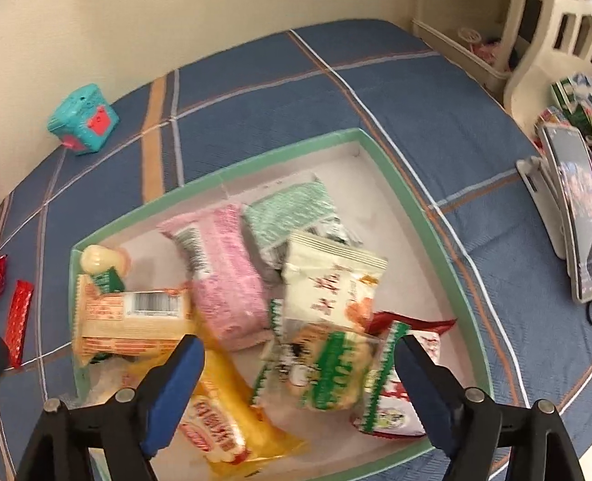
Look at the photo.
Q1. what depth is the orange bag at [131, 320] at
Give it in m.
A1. Close to 0.149 m.

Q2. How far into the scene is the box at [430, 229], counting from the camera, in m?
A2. Its depth is about 0.173 m.

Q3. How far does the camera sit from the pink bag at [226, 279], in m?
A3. Approximately 0.167 m.

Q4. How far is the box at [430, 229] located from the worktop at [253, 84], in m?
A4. It comes to 0.278 m.

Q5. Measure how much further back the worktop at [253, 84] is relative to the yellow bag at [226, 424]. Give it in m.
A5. The worktop at [253, 84] sits 0.194 m further back.

